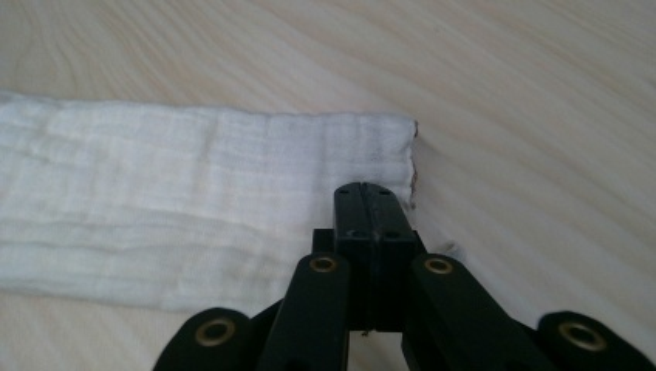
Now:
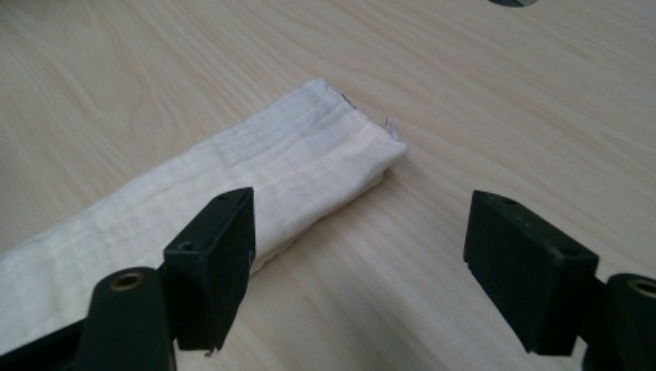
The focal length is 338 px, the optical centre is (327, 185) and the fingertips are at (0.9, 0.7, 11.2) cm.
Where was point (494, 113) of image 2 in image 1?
[497, 53]
